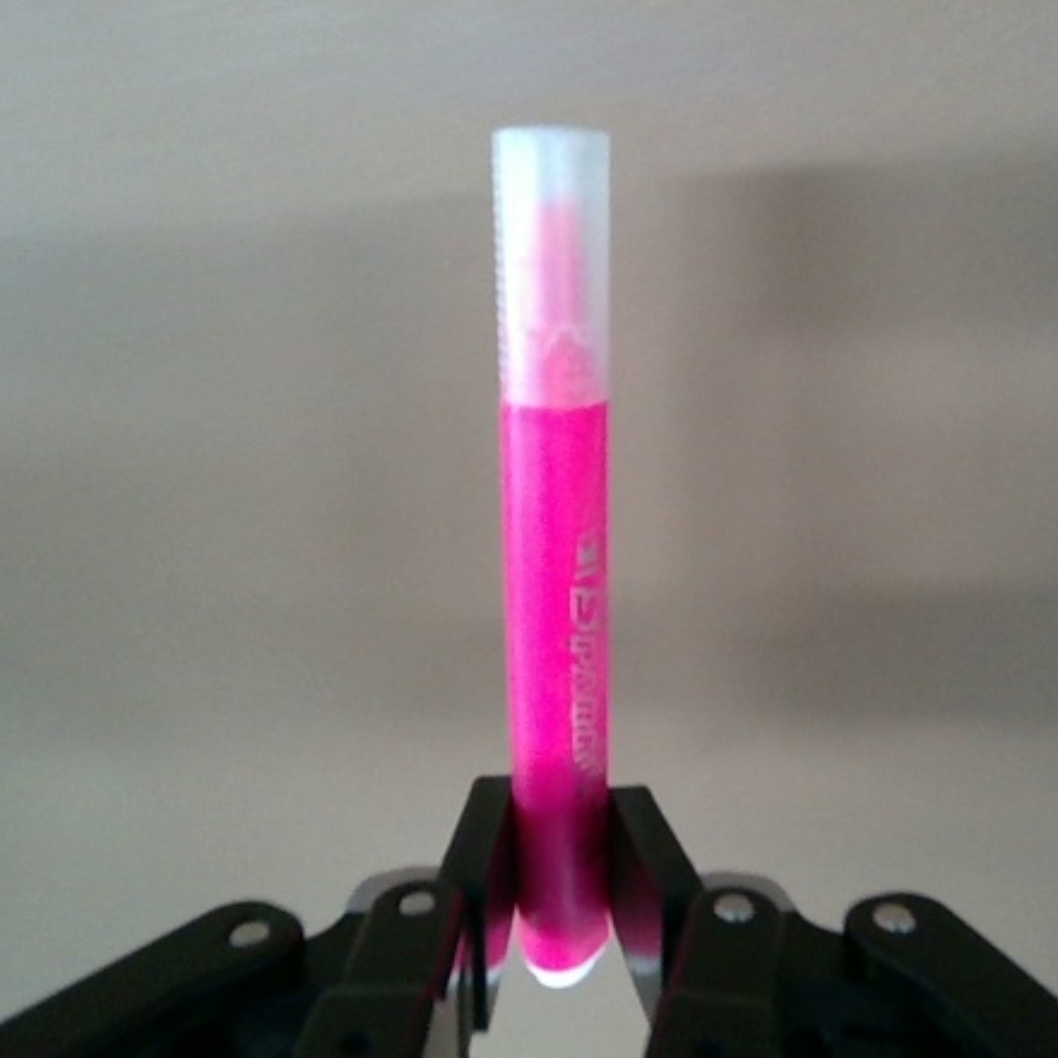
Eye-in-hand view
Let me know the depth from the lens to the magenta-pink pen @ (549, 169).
0.112 m
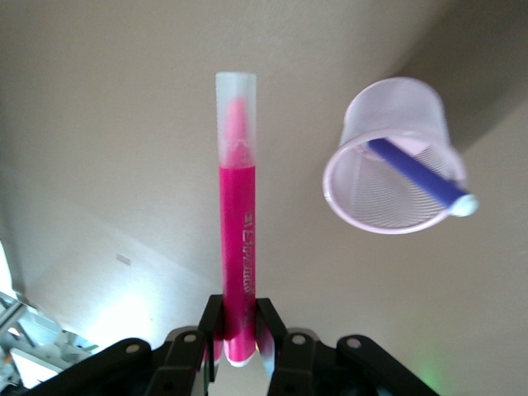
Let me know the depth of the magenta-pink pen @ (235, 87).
0.114 m
